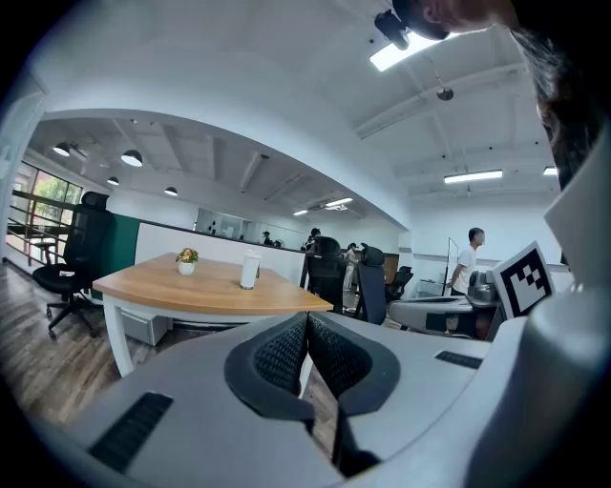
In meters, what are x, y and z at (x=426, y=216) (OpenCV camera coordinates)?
(3.632, -0.788, 3.577)

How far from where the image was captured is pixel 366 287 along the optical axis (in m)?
0.94

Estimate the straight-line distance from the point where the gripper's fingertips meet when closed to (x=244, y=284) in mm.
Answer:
690

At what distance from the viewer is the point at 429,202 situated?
11.560ft

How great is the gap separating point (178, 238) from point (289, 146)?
1.71 metres

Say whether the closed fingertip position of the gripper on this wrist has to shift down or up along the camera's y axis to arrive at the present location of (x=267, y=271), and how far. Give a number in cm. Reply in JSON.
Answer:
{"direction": "down", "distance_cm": 22.7}

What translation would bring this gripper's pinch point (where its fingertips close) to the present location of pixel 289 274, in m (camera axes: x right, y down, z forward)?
(-0.204, 0.343, 1.632)

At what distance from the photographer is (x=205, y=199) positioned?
518.1cm

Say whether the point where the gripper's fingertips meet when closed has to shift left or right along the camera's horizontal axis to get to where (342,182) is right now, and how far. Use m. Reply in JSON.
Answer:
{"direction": "right", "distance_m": 0.593}

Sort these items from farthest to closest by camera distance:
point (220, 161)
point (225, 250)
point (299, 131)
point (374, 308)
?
point (220, 161) → point (299, 131) → point (225, 250) → point (374, 308)

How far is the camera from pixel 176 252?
1.07m

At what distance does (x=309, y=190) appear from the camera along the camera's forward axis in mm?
5390

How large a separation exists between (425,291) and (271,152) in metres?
4.57

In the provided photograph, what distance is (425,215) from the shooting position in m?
3.60

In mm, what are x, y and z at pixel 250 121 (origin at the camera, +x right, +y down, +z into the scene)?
(-683, -1513, 1415)

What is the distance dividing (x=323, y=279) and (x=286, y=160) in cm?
161.9

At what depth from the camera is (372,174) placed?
9.090ft

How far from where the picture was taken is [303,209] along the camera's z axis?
20.646 ft

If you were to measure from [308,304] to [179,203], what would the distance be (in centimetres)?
680.8

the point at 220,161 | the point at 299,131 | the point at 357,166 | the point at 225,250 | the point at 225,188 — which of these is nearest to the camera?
the point at 225,250

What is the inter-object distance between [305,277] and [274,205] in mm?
5344

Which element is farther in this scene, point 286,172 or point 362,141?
point 286,172

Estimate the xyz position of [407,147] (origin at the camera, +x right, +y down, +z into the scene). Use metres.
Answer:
(2.215, -2.097, 2.424)

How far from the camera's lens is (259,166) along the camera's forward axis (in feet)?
14.20

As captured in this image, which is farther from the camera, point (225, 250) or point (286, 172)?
point (286, 172)

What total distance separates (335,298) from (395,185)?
12.076 ft

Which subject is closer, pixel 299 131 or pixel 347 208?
pixel 299 131
